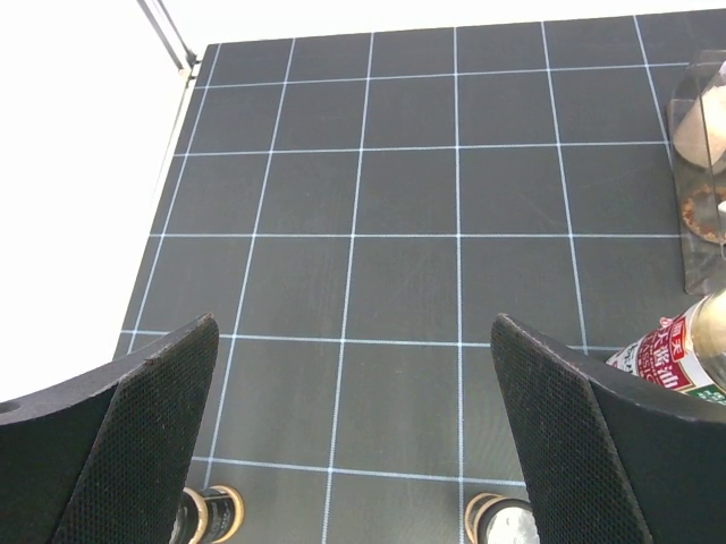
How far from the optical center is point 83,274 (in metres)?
0.443

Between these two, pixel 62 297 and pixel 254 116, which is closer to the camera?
pixel 62 297

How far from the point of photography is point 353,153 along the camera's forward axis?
489 mm

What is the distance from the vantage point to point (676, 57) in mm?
488

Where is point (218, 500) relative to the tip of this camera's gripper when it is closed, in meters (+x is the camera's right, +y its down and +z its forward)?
(-0.103, 0.147, 0.173)

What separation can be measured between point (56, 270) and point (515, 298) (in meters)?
0.426

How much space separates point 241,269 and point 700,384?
37.4cm

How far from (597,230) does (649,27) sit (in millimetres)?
287

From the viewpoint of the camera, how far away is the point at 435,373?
37.9 cm

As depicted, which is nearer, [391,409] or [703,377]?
[703,377]

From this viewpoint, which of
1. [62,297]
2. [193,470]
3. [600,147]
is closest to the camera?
[193,470]

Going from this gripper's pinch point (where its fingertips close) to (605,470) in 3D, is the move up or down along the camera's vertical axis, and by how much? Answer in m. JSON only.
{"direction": "down", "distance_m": 0.019}

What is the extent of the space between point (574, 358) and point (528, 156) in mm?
398

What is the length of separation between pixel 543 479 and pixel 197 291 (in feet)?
1.292

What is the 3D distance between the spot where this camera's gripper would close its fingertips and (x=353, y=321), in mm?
260

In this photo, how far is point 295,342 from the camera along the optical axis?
1.332 ft

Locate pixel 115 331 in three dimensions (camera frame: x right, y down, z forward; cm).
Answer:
(-24.5, 5.6, 43.5)

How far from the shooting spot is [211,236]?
1.534 feet

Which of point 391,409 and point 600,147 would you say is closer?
point 391,409

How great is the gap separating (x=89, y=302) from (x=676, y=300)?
0.550 metres

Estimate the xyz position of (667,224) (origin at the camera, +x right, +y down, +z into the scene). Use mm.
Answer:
(281, -46, 408)

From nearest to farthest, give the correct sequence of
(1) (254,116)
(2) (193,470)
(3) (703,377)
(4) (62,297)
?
(3) (703,377), (2) (193,470), (4) (62,297), (1) (254,116)

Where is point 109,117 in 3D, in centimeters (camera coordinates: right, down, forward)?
(-28.0, -17.3, 48.5)

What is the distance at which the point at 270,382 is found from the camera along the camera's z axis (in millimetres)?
394

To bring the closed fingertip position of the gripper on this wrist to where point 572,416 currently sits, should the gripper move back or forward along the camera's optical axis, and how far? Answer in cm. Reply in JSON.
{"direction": "back", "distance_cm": 5.4}

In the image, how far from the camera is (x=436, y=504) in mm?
338

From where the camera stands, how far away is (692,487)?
0.202ft
